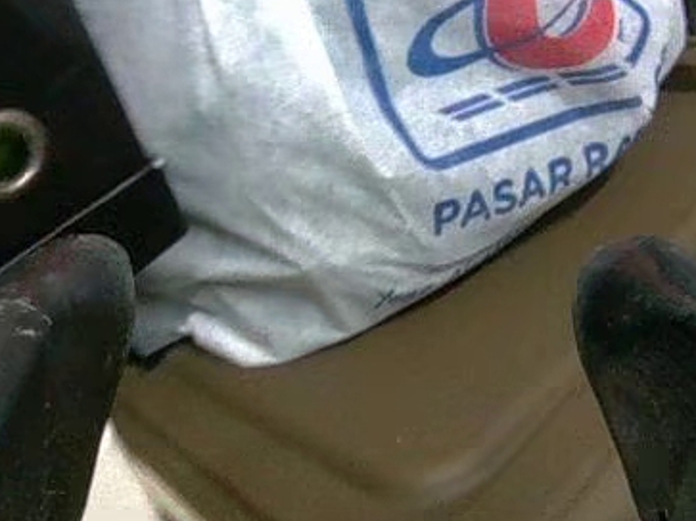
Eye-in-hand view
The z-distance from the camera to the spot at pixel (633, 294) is 8.8 cm.
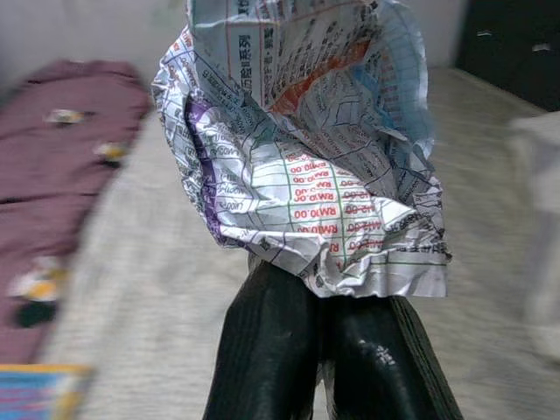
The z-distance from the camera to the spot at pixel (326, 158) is 8.6 cm.
